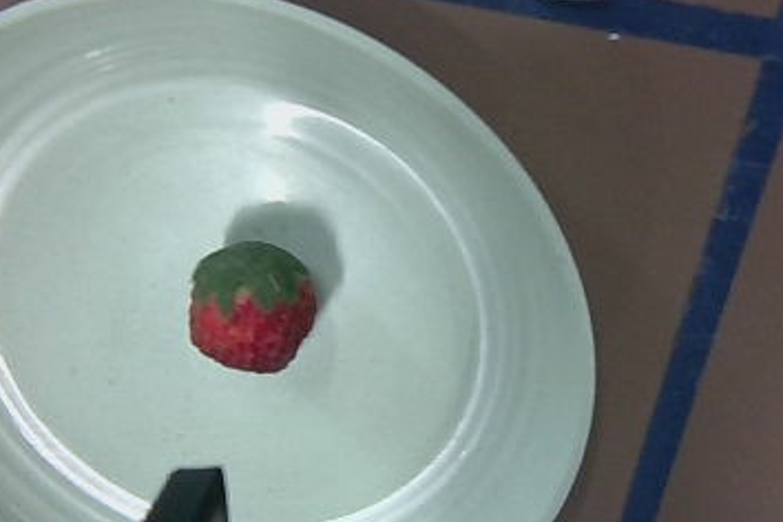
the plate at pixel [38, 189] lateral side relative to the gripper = left
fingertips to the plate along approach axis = 11.2 cm
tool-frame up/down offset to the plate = 2.8 cm up
